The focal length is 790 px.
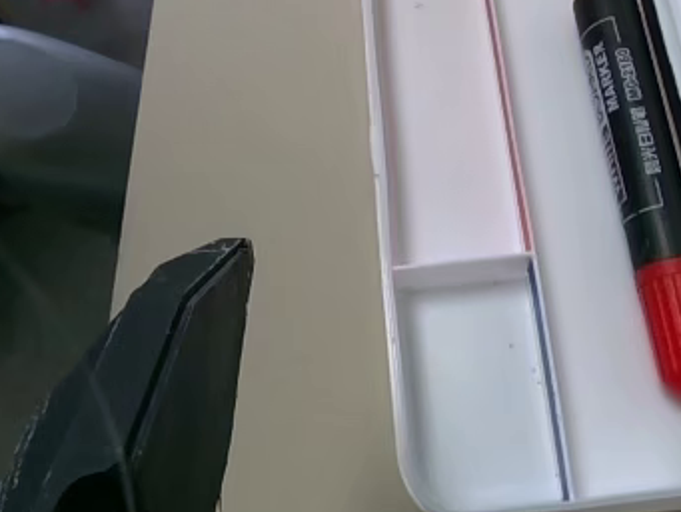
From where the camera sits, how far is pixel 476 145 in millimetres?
221

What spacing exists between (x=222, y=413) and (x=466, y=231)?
11.6cm

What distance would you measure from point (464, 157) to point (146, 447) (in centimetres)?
15.5

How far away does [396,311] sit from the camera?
0.681 feet

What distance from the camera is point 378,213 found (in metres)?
0.22

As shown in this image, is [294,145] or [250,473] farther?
[294,145]

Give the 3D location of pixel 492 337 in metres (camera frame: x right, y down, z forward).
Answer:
(0.039, 0.021, 0.202)

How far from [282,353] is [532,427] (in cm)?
6.8

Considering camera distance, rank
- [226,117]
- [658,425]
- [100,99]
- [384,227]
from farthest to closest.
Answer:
[100,99], [226,117], [384,227], [658,425]

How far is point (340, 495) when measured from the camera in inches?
7.73

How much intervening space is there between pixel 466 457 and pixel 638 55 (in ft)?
0.39

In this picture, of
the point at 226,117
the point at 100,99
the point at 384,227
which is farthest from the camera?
the point at 100,99

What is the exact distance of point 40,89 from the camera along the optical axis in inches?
16.48

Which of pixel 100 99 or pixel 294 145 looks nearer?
pixel 294 145

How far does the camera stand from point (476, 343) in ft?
0.67

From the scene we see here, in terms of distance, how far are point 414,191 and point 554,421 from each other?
7.2 cm

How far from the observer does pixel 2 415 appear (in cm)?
104.8

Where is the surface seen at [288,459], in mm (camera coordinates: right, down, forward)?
(-13, 51, 202)

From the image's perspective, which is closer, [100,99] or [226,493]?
[226,493]

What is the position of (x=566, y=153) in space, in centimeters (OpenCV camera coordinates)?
(6.4, -2.9, 21.5)

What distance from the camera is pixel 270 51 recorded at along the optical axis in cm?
25.0

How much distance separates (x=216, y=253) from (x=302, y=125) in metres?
0.13

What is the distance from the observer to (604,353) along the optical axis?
194mm
